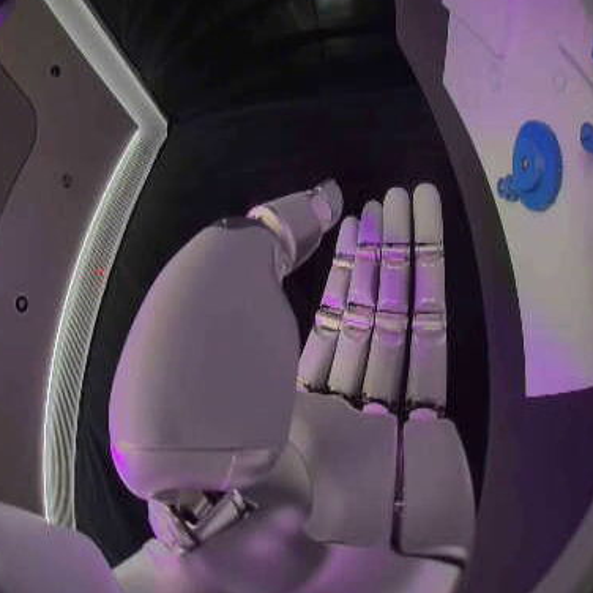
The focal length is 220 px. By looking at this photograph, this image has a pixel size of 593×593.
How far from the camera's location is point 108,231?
3.355 feet

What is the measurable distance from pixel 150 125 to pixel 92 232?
0.780 metres

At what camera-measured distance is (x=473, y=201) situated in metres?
0.241

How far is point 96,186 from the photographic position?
3.125 feet

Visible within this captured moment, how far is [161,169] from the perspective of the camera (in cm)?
109.4

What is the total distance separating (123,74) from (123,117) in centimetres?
34.2

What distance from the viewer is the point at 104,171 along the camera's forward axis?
98.1cm

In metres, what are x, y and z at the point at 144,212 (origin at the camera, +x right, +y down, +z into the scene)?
(-0.921, -0.391, 1.048)

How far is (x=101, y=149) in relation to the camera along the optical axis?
94.2 cm

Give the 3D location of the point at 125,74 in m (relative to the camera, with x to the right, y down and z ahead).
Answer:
(-1.339, -1.360, 0.954)

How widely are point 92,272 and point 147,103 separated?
1.110m

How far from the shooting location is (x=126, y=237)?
107.3cm

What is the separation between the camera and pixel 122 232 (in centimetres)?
109.5

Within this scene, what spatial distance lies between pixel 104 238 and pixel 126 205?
23.6 cm

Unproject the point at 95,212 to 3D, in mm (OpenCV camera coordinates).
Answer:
(-1309, -405, 962)

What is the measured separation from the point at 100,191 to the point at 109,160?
0.200 metres

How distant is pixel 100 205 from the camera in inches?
38.26

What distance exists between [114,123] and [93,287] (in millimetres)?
962
